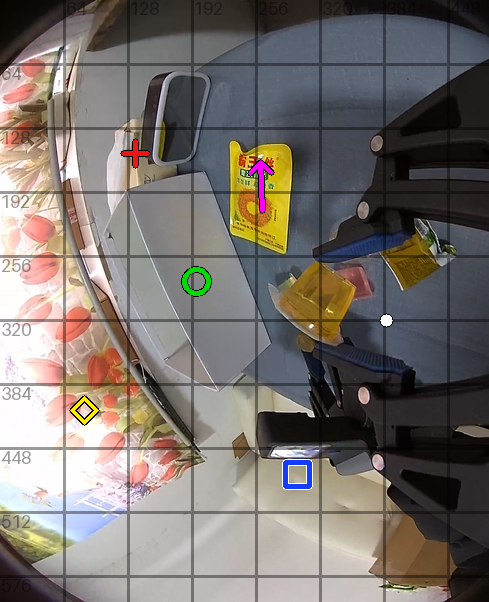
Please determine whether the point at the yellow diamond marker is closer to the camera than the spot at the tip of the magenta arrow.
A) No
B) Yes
A
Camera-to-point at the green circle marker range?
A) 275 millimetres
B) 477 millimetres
A
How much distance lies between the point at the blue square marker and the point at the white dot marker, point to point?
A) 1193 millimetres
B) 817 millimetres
A
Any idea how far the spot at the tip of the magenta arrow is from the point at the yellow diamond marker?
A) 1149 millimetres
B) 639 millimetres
B
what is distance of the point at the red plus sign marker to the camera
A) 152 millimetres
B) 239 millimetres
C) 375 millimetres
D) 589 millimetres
B
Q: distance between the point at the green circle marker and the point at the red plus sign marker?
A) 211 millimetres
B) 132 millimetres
A
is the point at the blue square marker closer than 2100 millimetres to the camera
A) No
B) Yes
B
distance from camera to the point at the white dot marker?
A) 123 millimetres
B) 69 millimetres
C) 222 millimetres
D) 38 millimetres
C
